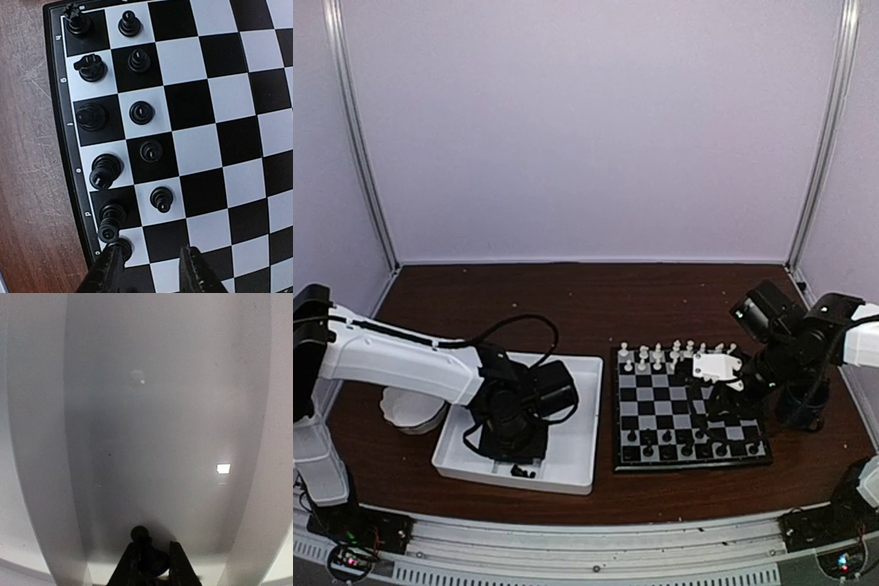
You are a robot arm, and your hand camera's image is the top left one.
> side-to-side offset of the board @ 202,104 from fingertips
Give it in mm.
37 mm right, approximately.
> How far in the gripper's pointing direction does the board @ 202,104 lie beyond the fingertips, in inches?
Close to 4.3 in.
